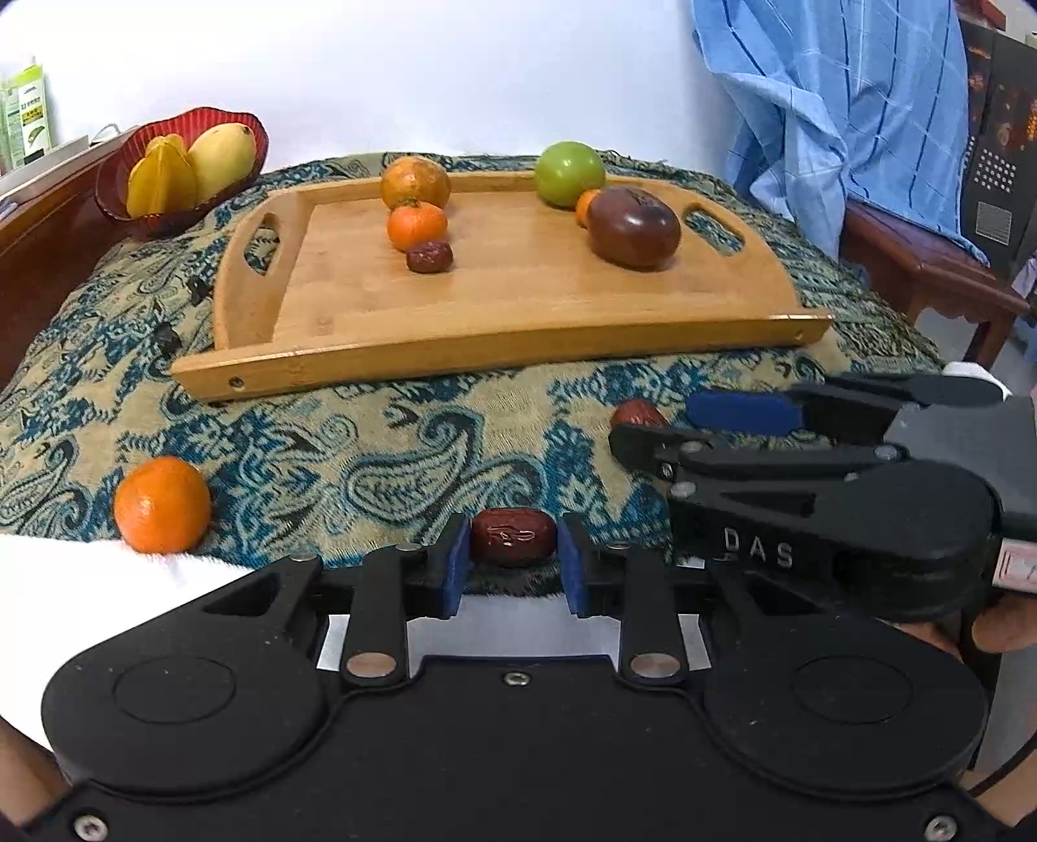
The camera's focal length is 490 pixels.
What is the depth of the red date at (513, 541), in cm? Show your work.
Real span ≈ 1.8 cm
Endpoints: (513, 508), (513, 565)
Apparent span = 565 − 508 = 57 px
Distance = focal length × real span ÷ apparent span = 490 × 1.8 ÷ 57 = 15.5 cm
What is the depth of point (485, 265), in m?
0.30
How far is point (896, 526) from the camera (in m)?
0.08
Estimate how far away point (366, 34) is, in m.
0.52
